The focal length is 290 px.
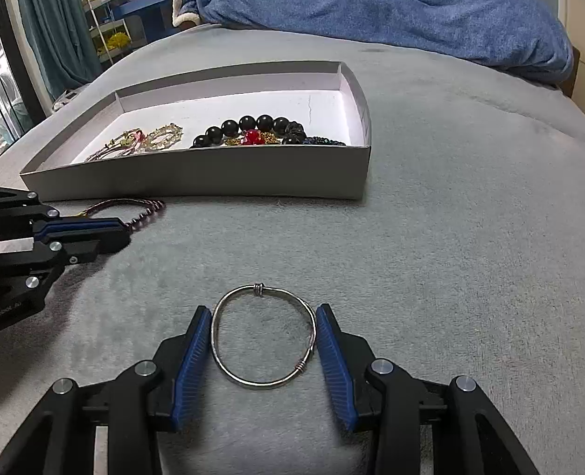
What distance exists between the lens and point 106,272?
136 millimetres

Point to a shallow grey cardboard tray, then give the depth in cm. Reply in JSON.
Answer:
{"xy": [218, 179], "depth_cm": 16.5}

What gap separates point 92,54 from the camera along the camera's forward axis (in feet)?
4.519

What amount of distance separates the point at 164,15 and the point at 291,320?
2209 mm

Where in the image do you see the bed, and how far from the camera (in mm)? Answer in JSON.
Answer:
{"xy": [475, 242], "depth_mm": 144}

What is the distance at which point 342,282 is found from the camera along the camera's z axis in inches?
5.15

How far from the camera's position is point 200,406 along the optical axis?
92 millimetres

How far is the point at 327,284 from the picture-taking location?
0.131 metres

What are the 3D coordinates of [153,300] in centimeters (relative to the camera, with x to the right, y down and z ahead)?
(-6.7, 3.1, 12.5)

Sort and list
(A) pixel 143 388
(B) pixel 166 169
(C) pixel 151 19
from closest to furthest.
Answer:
(A) pixel 143 388 < (B) pixel 166 169 < (C) pixel 151 19

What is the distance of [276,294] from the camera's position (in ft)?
0.420

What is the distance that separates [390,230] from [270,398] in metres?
0.106

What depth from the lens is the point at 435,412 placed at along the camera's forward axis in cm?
6.3

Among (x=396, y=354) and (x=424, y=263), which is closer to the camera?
(x=396, y=354)

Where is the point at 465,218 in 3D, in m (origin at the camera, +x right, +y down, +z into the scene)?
(0.109, -0.012, 0.157)

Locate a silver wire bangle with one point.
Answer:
(263, 337)

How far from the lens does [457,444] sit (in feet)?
0.158

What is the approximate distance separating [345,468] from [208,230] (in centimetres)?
13.6

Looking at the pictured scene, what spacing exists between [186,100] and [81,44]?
204.4 cm

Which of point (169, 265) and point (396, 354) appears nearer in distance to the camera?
point (396, 354)
